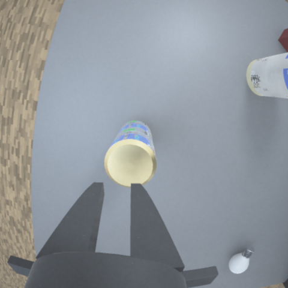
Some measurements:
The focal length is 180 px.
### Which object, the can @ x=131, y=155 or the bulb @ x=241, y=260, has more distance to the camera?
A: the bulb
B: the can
A

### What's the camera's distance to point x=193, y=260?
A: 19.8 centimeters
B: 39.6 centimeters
B

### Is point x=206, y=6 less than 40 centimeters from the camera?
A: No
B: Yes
B

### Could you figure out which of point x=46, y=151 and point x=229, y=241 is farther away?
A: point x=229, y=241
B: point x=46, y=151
A

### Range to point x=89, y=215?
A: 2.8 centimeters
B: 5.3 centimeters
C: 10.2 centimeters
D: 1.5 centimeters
C

